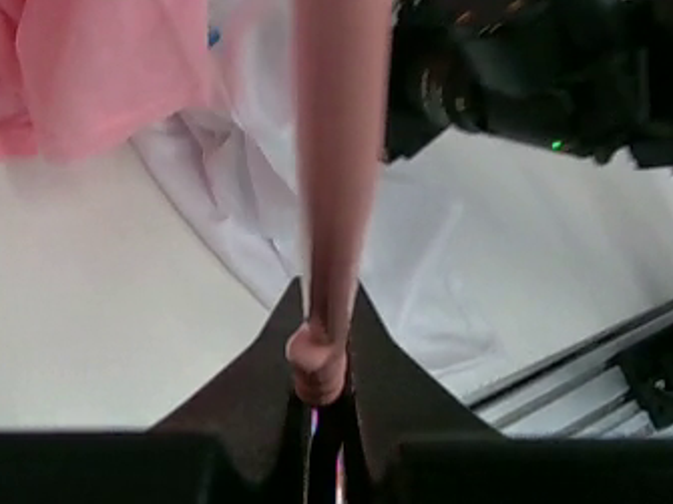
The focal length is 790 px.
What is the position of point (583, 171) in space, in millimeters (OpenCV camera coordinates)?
(230, -75, 727)

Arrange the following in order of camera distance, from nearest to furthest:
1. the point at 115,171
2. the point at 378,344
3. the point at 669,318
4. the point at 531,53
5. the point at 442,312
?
the point at 378,344 < the point at 531,53 < the point at 115,171 < the point at 442,312 < the point at 669,318

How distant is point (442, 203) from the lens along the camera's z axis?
65.1 cm

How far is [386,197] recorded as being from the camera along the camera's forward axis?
63.1 centimetres

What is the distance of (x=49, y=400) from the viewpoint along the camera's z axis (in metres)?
0.488

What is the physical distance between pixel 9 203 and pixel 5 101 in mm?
71

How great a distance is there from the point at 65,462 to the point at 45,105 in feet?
1.351

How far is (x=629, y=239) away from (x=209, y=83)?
0.466 metres

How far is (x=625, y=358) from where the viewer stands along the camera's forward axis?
2.182ft

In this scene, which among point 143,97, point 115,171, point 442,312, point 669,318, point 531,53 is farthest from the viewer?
point 669,318

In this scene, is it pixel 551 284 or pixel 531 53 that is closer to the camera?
pixel 531 53

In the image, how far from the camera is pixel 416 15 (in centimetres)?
40.6

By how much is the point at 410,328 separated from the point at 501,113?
0.794 ft

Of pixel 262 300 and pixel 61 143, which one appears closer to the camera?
pixel 61 143

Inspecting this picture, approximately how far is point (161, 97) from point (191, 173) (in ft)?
0.539

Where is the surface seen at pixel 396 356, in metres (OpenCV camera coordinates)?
(0.008, 0.013, 0.102)

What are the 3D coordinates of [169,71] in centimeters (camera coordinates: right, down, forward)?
(-8.5, -9.2, 39.2)

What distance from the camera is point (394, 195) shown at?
24.98 inches

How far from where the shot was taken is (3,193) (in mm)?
515

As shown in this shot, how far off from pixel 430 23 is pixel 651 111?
121 millimetres

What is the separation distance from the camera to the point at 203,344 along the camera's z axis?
1.761 ft

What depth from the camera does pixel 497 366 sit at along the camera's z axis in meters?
0.619

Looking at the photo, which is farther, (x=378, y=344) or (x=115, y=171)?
(x=115, y=171)
